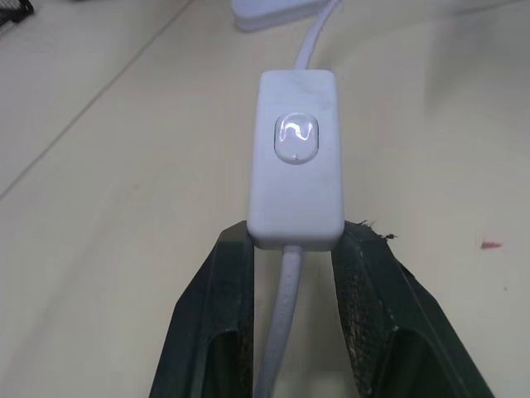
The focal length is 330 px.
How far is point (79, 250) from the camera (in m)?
0.144
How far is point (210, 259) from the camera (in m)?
0.076
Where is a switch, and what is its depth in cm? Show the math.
Pixel: (295, 162)
Opposite edges: (274, 138), (318, 138)
Size in the image = 318 - 274 = 44 px
True size ~ 1.2 cm
Depth = focal length * true size / size in the image = 330 * 1.2 / 44 = 9.0 cm
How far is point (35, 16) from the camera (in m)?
0.295
